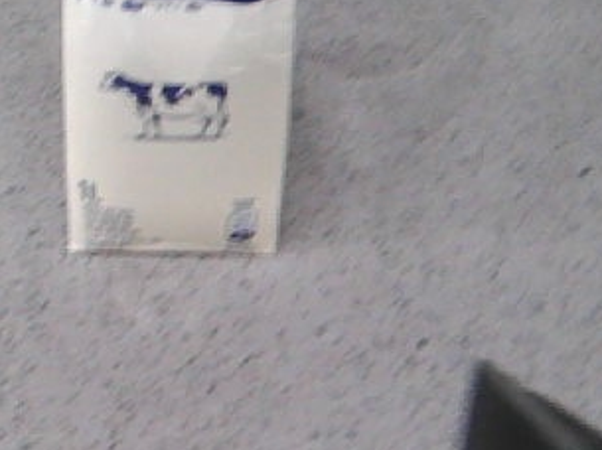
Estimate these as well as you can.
Looking at this photo, what's the depth of the point at (x=263, y=300)? Use a full sentence.

Looking through the camera, the point at (x=263, y=300) is about 0.333 m away.

More than 0.1 m between the camera and the point at (x=68, y=36)?

yep

Am I right that the milk carton at (x=178, y=56) is closer to the camera than the point at (x=377, y=66), or not?

yep

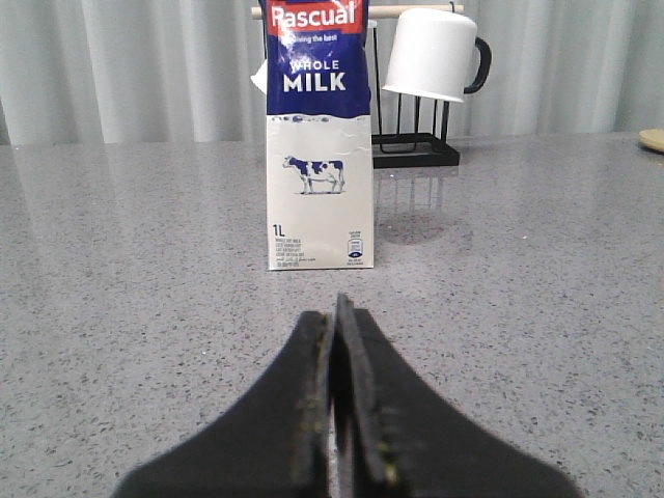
Looking at this photo, what's the depth of the point at (x=583, y=445)? Use a full sentence.

Looking through the camera, the point at (x=583, y=445) is about 0.210 m away.

More than 0.1 m between the camera and the milk carton at (x=319, y=145)?

yep

Am I right that the point at (x=115, y=468) is closer to the camera than the point at (x=204, y=35), or not?

yep

